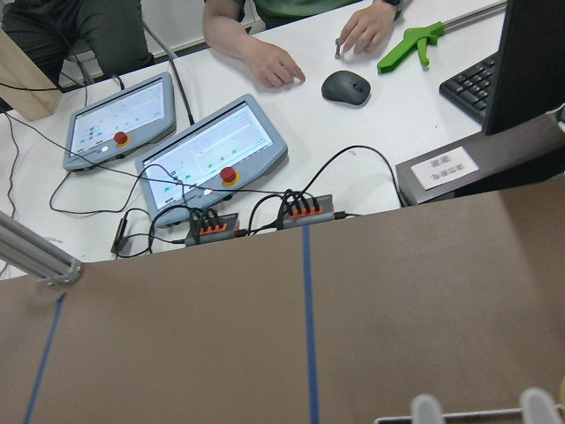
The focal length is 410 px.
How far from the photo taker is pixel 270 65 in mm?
876

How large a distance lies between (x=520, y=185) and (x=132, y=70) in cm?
111.6

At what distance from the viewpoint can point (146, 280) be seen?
60.4 centimetres

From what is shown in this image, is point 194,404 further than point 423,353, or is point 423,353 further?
point 194,404

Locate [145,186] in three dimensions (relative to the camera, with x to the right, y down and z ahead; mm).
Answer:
(-281, -49, 829)

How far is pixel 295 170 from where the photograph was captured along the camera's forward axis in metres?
0.765

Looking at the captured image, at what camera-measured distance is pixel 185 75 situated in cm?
105.4

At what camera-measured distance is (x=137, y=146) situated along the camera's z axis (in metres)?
0.922

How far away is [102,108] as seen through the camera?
3.459 ft

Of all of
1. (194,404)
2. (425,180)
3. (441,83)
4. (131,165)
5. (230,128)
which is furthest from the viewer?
(131,165)

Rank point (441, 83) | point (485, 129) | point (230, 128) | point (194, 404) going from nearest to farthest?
1. point (194, 404)
2. point (485, 129)
3. point (441, 83)
4. point (230, 128)

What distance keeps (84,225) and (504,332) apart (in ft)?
2.630

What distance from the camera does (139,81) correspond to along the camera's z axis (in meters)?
1.099

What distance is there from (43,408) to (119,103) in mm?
737

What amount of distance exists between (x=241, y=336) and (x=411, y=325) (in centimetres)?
20.5

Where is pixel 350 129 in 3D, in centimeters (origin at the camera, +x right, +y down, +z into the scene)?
(12.8, -15.5, 77.9)

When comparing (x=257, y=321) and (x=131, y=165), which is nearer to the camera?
(x=257, y=321)

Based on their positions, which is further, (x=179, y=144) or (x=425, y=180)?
(x=179, y=144)

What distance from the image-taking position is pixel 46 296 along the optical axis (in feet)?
2.131

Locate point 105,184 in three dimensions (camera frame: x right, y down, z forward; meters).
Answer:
(-0.404, -0.060, 0.927)

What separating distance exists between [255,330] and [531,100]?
43.4 cm

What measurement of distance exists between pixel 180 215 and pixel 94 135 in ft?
1.358

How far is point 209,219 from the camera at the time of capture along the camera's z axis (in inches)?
27.45
